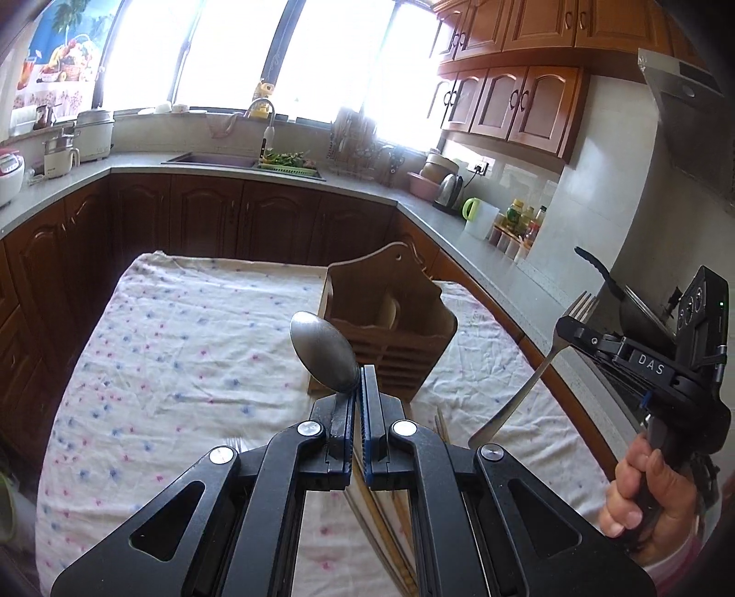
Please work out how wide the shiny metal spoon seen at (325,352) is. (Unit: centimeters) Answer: 1.9 centimeters
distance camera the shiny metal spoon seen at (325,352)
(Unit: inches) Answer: 4.1 inches
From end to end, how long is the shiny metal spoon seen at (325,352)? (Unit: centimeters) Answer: 3.9 centimeters
